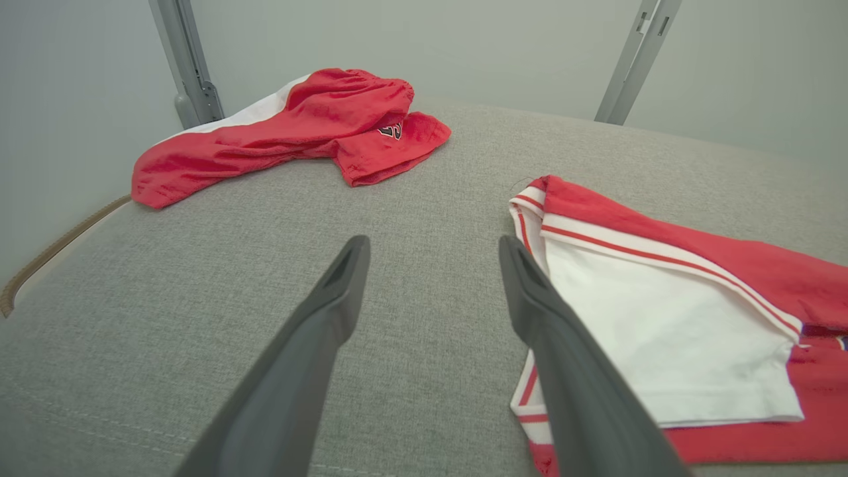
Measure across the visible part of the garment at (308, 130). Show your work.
True size ≈ 27.7 cm
Opposite edges: (148, 149), (432, 117)
Size in the image = sqrt((432 - 148)^2 + (149 - 117)^2) = 286 px
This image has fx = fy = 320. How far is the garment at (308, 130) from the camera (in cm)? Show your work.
Depth = focal length * true size / size in the image = 320 * 27.7 / 286 = 31.0 cm
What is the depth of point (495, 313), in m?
0.201
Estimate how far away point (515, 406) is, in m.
0.170
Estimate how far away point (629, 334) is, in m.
0.198
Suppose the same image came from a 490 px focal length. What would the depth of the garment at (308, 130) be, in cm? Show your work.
Depth = focal length * true size / size in the image = 490 * 27.7 / 286 = 47.5 cm
